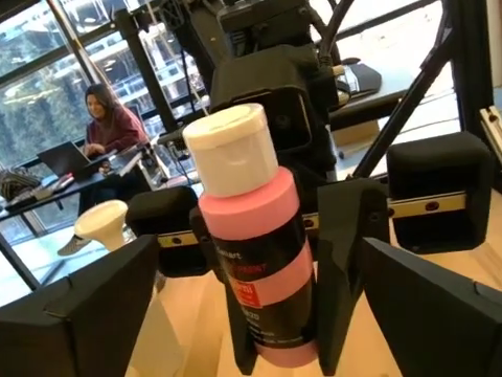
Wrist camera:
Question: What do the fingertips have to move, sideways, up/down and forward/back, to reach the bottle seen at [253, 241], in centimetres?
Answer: 0.1 cm left; 0.1 cm up; 0.4 cm forward

